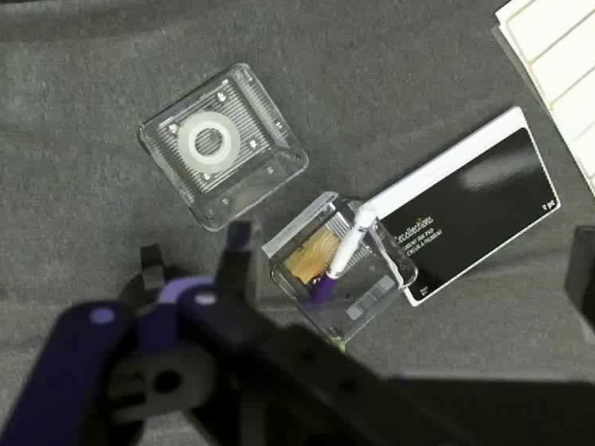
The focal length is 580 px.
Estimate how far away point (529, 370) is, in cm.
69.3
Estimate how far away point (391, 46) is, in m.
0.558
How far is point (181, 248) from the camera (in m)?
0.543
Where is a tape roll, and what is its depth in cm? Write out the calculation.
Location: (215, 162)
Edge pixels: (178, 142), (240, 142)
Size in the image = 240 − 178 = 62 px
Real size ≈ 5.6 cm
Distance = focal length × real size / size in the image = 580 × 5.6 / 62 = 52.4 cm
